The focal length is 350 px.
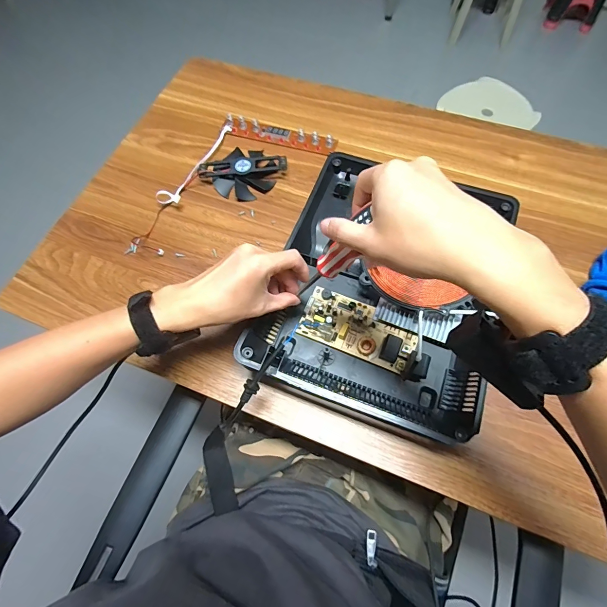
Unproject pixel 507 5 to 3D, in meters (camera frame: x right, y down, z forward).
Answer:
(1.203, -1.760, 2.054)

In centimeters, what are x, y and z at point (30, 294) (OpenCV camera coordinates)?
(-40.2, -1.3, 51.3)

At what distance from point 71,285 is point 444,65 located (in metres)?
2.510

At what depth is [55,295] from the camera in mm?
509

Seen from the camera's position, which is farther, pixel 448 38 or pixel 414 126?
pixel 448 38

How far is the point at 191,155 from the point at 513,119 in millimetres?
958

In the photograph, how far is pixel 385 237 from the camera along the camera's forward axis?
23.6cm

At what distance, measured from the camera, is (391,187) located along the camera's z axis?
0.777 feet

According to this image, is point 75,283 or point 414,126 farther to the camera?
point 414,126

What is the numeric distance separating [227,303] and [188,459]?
1.293 feet

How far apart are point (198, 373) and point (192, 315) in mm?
133

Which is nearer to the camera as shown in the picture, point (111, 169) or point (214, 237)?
point (214, 237)

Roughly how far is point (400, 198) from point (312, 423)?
0.959 ft

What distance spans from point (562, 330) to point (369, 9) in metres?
2.628

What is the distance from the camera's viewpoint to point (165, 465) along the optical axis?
49.5cm

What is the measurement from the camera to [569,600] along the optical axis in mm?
405

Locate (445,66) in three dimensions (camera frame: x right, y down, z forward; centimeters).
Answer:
(88.1, -147.4, 216.5)

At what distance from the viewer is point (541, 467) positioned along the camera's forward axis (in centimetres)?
39.5

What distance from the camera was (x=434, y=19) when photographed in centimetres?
204.7

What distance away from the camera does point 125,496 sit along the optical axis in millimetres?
476

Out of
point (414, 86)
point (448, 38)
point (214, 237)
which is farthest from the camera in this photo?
point (414, 86)

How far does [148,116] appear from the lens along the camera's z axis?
0.638 meters

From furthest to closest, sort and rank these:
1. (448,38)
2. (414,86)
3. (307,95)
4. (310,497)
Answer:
(414,86), (448,38), (307,95), (310,497)
